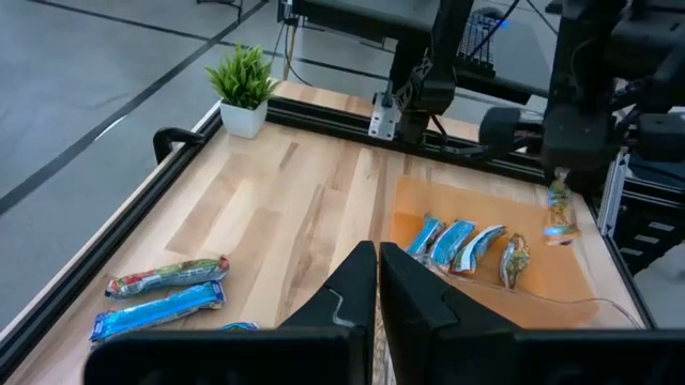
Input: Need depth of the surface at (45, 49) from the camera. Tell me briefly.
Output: About 2300 mm.
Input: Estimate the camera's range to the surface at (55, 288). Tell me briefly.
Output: Depth: 379 mm.
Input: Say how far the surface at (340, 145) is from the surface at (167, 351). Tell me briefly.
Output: Straight line: 649 mm.
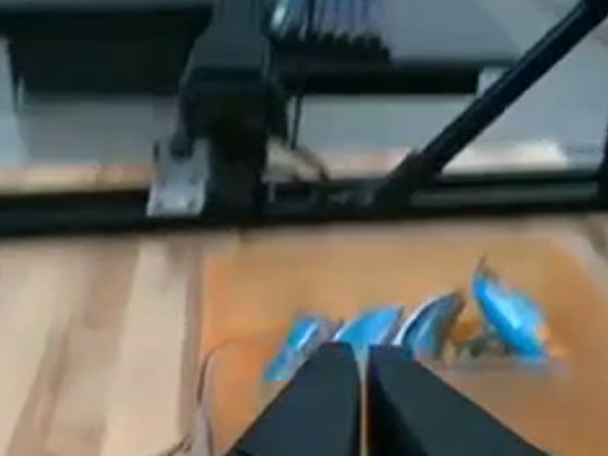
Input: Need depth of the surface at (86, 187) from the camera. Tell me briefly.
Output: About 822 mm.
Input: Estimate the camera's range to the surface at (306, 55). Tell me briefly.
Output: Depth: 1020 mm.
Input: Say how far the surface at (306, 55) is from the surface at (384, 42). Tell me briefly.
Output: Straight line: 107 mm.
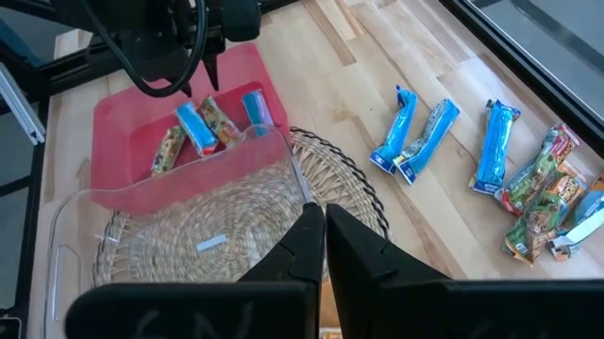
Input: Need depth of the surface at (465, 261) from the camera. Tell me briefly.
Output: About 332 mm.
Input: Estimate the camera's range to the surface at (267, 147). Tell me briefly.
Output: Depth: 383 mm.
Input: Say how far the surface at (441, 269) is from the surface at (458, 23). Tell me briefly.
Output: Straight line: 400 mm.
